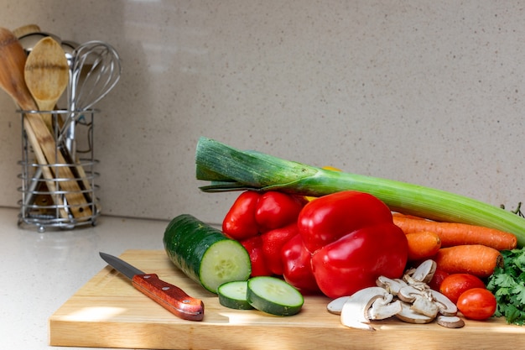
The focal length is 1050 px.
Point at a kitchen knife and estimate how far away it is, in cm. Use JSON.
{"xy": [159, 290], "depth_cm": 93.2}
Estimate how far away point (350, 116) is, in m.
1.30
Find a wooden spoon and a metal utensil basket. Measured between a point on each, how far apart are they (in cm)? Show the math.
Wooden spoon: at (47, 75), depth ≈ 123.7 cm
Metal utensil basket: at (53, 180), depth ≈ 125.3 cm
Gap across the image ≈ 12.3 cm
Depth gap = 125.3 − 123.7 = 1.6 cm
Distance = √(gap across the image² + depth gap²) = √(12.3² + 1.6²) = 12.4 cm
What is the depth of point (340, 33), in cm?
128.5
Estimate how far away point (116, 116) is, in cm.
137.2
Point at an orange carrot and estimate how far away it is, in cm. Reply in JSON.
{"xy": [459, 232], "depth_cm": 101.7}
